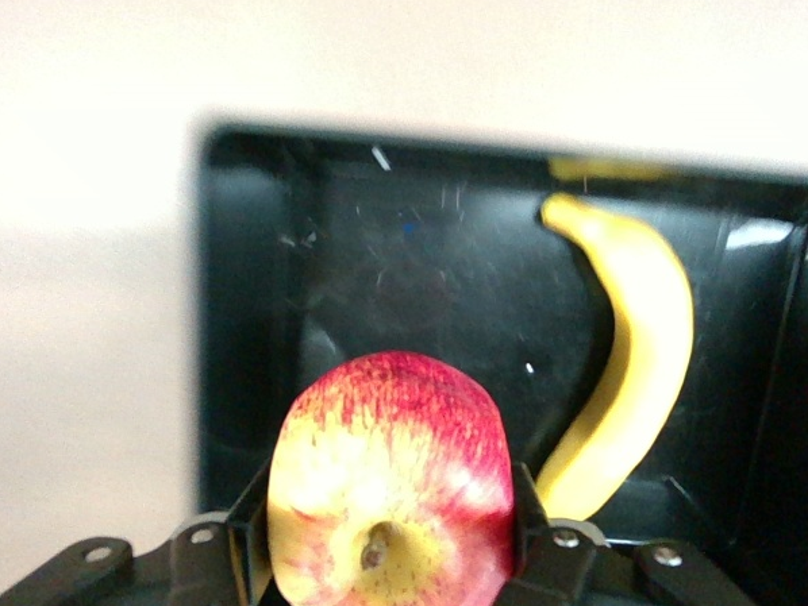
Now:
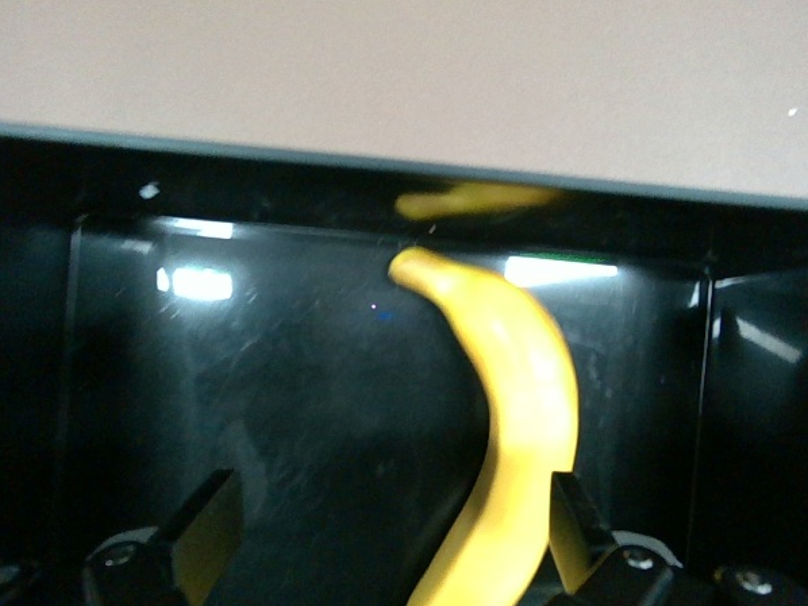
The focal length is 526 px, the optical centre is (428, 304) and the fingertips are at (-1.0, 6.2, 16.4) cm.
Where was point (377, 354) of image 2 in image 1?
[525, 280]
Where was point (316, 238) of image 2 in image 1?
[480, 186]
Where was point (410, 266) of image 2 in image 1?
[558, 214]
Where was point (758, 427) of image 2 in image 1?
out of view
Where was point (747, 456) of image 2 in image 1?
out of view
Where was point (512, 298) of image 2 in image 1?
[648, 243]
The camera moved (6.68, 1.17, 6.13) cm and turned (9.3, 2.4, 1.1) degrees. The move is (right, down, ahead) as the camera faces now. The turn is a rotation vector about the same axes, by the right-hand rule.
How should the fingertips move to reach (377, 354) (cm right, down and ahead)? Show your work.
Same point in image 1: (525, 280)
Lens distortion: small
Without the rotation = (525, 280) rotated by (-9.3, -2.4, -1.1) degrees = (503, 364)
Shift in x = 503 - 377 = 126 px
Pixels from centre = 503 - 428 = 75 px
Depth = (focal length * move right - pixels from centre * move ahead) / shift = (526 * 6.68 - 75 * 6.13) / 126 = (3513.68 - 459.75) / 126 = 3053.93 / 126 = 24.2 cm
Right of the camera = (x - centre x) * depth / focal length = (377 - 428) * 24.2 / 526 = -2.3 cm
Down from the camera = (y - centre y) * depth / focal length = (354 - 304) * 24.2 / 526 = 2.3 cm
From the fingertips = (right, down, depth) - fingertips = (-2.3, 2.3, 24.2) - (-1.0, 6.2, 16.4) = (-1.3, -3.9, 7.8) cm
Between the fingers? no
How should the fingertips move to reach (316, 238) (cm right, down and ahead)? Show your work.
Same point in image 1: (480, 186)
Lens distortion: small
Without the rotation = (480, 186) rotated by (-9.3, -2.4, -1.1) degrees = (455, 273)
Shift in x = 455 - 316 = 139 px
Pixels from centre = 455 - 428 = 27 px
Depth = (focal length * move right - pixels from centre * move ahead) / shift = (526 * 6.68 - 27 * 6.13) / 139 = (3513.68 - 165.51) / 139 = 3348.17 / 139 = 24.1 cm
Right of the camera = (x - centre x) * depth / focal length = (316 - 428) * 24.1 / 526 = -5.1 cm
Down from the camera = (y - centre y) * depth / focal length = (238 - 304) * 24.1 / 526 = -3.0 cm
From the fingertips = (right, down, depth) - fingertips = (-5.1, -3.0, 24.1) - (-1.0, 6.2, 16.4) = (-4.1, -9.2, 7.7) cm
Between the fingers? no
